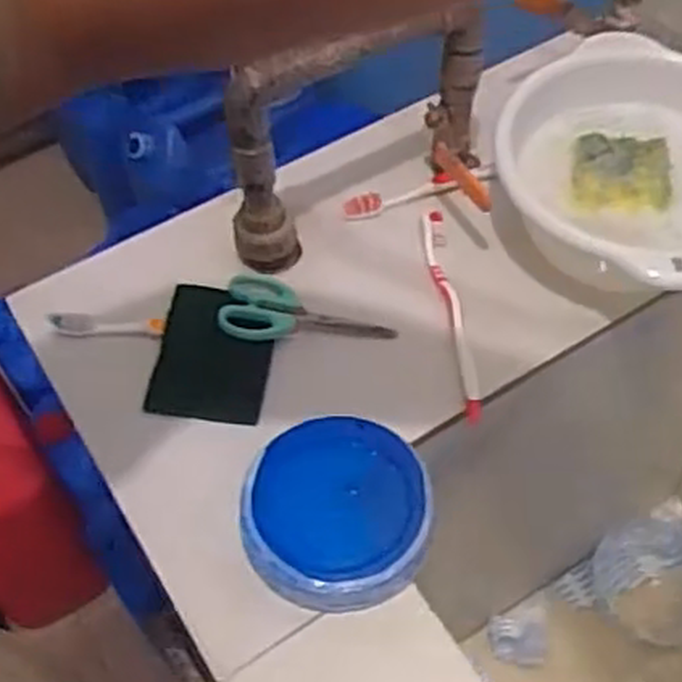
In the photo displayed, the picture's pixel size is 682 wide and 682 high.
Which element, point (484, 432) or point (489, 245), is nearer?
point (489, 245)

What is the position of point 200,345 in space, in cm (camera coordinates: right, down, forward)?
(-9.8, 0.4, 66.5)

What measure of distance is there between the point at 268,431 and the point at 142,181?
3.335 feet

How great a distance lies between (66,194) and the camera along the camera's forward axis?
2006 millimetres

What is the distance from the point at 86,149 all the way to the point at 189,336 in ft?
3.513

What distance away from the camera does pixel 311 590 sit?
1.811 feet

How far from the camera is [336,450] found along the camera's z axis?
0.589 metres

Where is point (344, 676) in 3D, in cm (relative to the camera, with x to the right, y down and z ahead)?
(0.2, 19.5, 54.0)

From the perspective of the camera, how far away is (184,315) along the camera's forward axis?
67.4cm

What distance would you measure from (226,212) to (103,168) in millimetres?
962

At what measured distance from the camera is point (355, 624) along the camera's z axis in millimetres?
556

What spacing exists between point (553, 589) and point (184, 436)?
20.35 inches

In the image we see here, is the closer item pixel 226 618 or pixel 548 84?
pixel 226 618

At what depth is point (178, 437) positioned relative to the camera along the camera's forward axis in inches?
25.25

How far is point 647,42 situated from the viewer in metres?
0.708

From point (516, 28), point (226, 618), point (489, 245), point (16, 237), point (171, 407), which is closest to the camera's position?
point (226, 618)

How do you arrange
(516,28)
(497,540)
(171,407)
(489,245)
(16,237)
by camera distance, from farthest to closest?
(16,237) → (497,540) → (516,28) → (489,245) → (171,407)

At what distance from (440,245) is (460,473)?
0.223 m

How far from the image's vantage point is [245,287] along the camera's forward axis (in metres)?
0.678

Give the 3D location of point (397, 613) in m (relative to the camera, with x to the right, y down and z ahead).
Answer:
(0.034, 0.163, 0.556)

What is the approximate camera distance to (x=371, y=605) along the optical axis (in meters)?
0.557

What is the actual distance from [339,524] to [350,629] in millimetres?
62

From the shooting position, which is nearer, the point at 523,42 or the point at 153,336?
the point at 153,336
